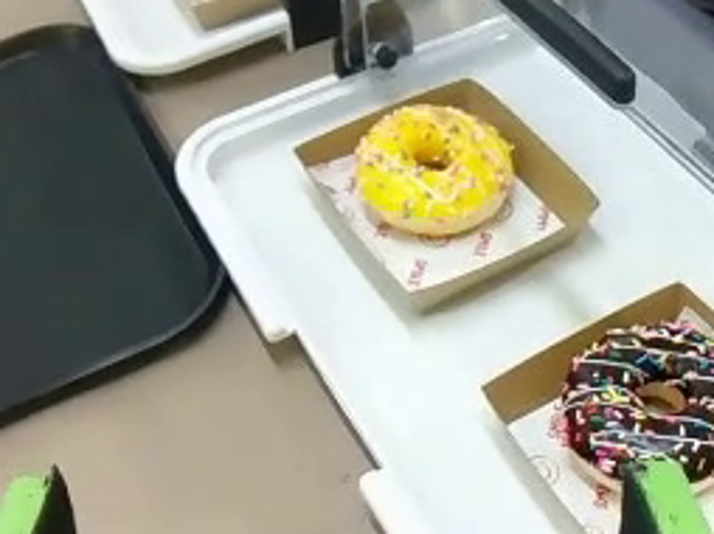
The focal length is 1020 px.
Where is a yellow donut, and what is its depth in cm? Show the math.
Location: (431, 170)
Edges: (358, 170), (513, 170)
Apparent span = 513 - 358 = 155 px
Real span ≈ 9.0 cm
Depth = focal length * real span / apparent span = 1020 * 9.0 / 155 = 59.2 cm
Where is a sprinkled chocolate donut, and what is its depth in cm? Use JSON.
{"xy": [656, 389], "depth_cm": 46.8}
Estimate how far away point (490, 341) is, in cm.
53.7
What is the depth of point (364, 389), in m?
0.515
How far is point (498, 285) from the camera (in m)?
0.567
